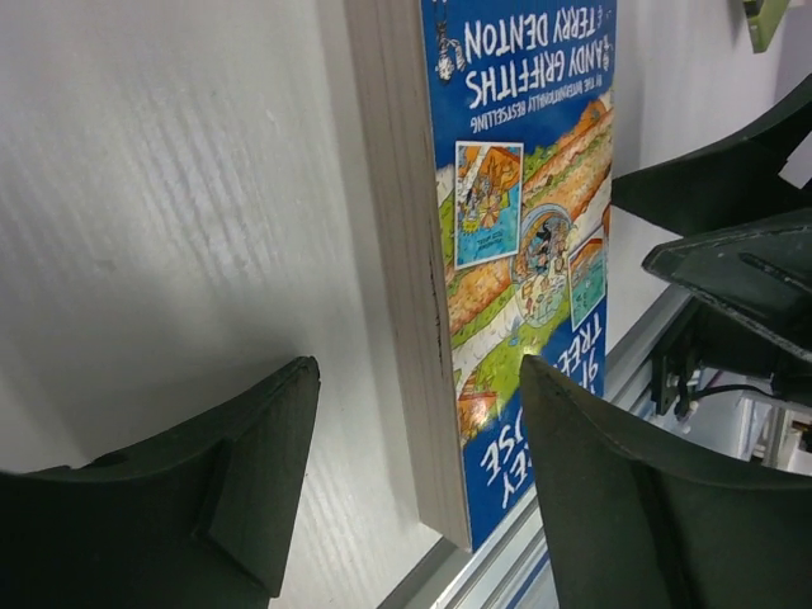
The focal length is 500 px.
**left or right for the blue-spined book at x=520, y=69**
Right

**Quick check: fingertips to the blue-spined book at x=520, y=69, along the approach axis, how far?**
Around 7.9 centimetres

